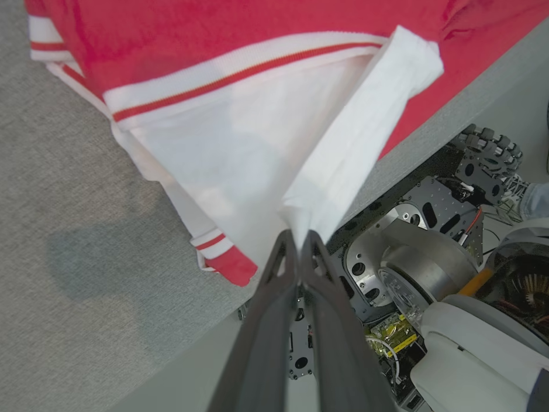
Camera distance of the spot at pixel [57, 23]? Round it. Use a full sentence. The picture puts the spot at pixel [57, 23] at a depth of 0.12m.
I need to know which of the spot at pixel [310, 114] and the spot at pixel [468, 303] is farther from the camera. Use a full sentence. Measured from the camera, the farther of the spot at pixel [310, 114] and the spot at pixel [468, 303] is the spot at pixel [468, 303].
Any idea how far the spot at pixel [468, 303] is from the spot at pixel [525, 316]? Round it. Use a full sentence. The actual distance between the spot at pixel [468, 303] and the spot at pixel [525, 316] is close to 0.08m.
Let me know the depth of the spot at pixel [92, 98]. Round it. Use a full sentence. The z-distance from the camera to the spot at pixel [92, 98] is 0.14m.
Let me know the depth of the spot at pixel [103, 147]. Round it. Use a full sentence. From the look of it, the spot at pixel [103, 147] is 0.16m from the camera.
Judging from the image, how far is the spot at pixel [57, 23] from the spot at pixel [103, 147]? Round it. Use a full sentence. The vector from the spot at pixel [57, 23] to the spot at pixel [103, 147] has a length of 0.06m.
